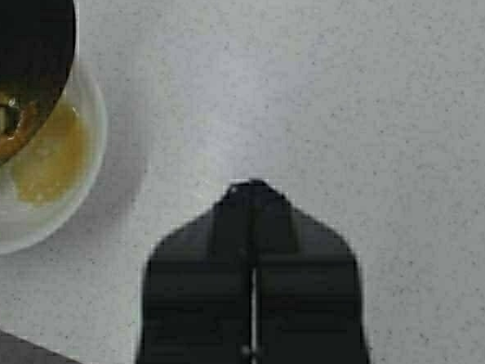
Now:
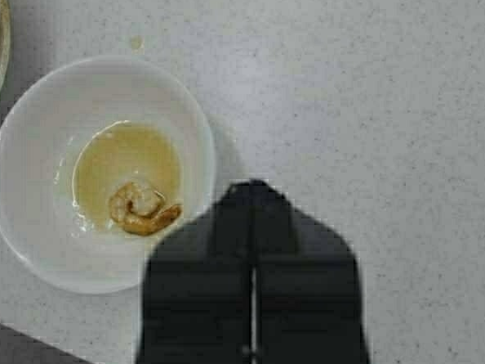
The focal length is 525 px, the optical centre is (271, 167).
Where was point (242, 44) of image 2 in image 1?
[214, 37]
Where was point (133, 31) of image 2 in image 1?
[106, 26]
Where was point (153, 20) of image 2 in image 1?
[125, 15]
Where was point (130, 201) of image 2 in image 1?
moved
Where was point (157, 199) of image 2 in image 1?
moved
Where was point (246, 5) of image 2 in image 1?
out of view
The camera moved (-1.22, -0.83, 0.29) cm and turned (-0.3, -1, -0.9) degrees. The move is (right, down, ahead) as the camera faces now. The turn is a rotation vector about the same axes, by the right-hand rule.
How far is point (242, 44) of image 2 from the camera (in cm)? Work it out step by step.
Match in image 1: (214, 37)
Lens distortion: small
Corrected for the turn = (214, 37) rotated by (0.3, 1, 0.9) degrees = (225, 33)
Disparity in x = 225 - 242 = -17 px
Pixels from centre = 225 - 271 = -46 px
Depth = (focal length × move right - pixels from centre × move ahead) / disparity = (525 × (-1.22) - (-46) × 0.29) / (-17) = (-640.5 - (-13.34)) / (-17) = -627.16 / (-17) = 36.9 cm
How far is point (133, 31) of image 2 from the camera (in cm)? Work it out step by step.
Match in image 1: (106, 26)
Lens distortion: small
Corrected for the turn = (106, 26) rotated by (0.3, 1, 0.9) degrees = (118, 21)
Disparity in x = 118 - 133 = -15 px
Pixels from centre = 118 - 271 = -153 px
Depth = (focal length × move right - pixels from centre × move ahead) / disparity = (525 × (-1.22) - (-153) × 0.29) / (-15) = (-640.5 - (-44.37)) / (-15) = -596.13 / (-15) = 39.7 cm
